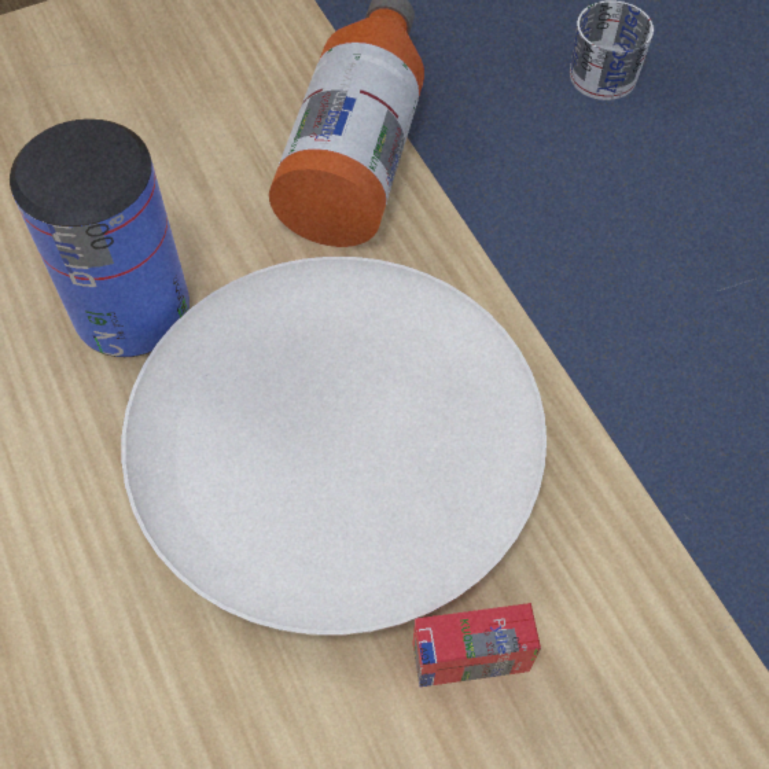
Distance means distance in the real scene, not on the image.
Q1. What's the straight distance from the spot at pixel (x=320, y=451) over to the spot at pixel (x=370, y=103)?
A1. Roughly 201 mm

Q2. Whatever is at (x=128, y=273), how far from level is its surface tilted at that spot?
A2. Roughly 90 degrees

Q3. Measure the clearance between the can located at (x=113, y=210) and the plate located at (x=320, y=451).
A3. Roughly 5 mm

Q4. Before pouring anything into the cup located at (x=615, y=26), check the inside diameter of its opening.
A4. Roughly 45 mm

